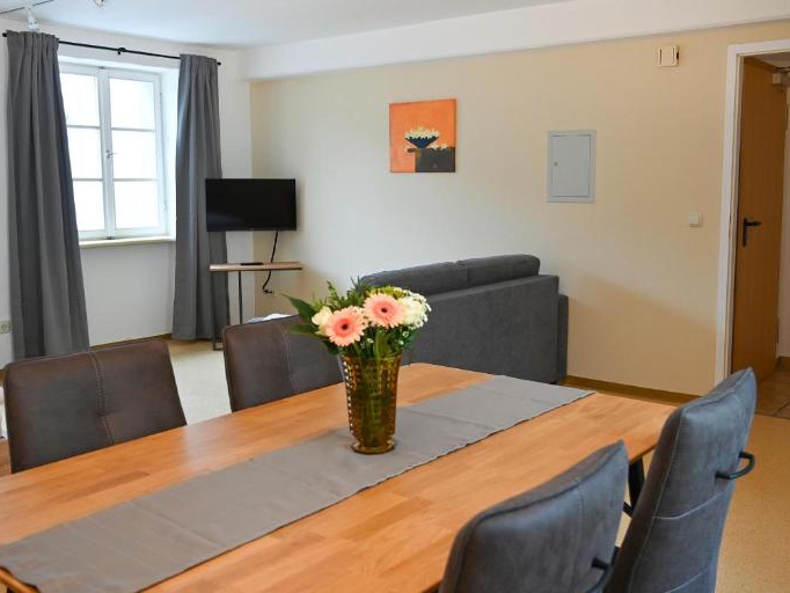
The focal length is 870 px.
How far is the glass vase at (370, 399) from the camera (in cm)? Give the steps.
Edge pixels: (370, 358), (372, 455)
Real size ≈ 22.5 cm
Size in the image = √((372 − 370)² + (455 − 358)²) = 97 px
Distance from the camera = focal length × real size ÷ size in the image = 870 × 22.5 ÷ 97 = 201.8 cm
